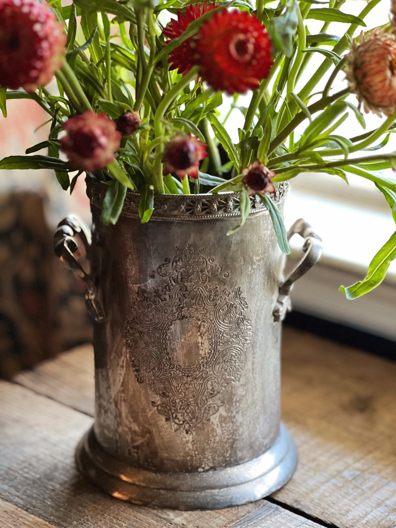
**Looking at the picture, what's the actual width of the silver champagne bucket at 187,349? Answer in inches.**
~4.5 in.

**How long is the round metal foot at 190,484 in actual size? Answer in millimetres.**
~132 mm.

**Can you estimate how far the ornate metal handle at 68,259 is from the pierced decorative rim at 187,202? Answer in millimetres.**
~93 mm.

